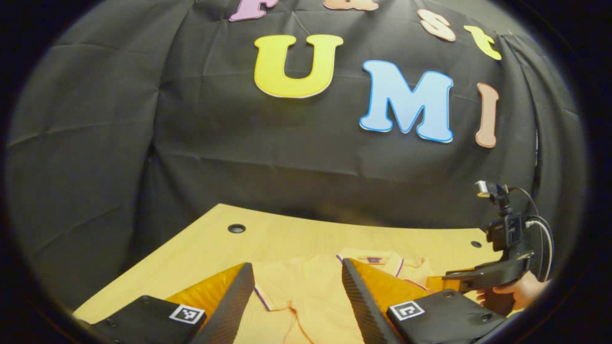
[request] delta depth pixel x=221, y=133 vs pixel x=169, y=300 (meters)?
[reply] 0.67 meters
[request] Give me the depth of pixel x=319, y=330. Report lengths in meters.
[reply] 0.25 meters
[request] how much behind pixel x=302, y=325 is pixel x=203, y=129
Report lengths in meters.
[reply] 0.49 meters
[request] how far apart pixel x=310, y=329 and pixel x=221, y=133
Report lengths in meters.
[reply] 0.76 meters
